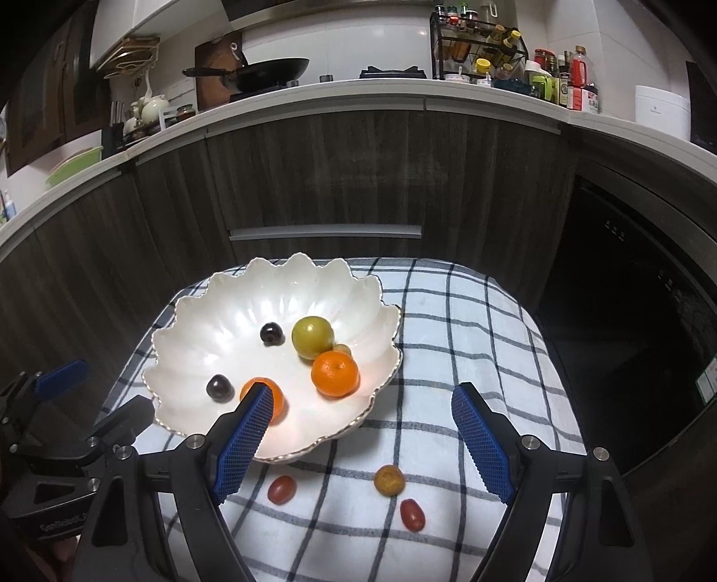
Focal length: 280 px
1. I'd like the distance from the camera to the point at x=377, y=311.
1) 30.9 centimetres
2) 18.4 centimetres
1)
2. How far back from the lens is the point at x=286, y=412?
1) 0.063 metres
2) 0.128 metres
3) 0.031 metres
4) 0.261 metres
4)
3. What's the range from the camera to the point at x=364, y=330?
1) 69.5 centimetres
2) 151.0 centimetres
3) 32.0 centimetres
3)
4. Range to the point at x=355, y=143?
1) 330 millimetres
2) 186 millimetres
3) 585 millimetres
3)
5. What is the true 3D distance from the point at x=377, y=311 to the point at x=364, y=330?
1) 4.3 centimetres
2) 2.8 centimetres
2)
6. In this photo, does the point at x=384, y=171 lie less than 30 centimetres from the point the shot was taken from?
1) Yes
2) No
2)
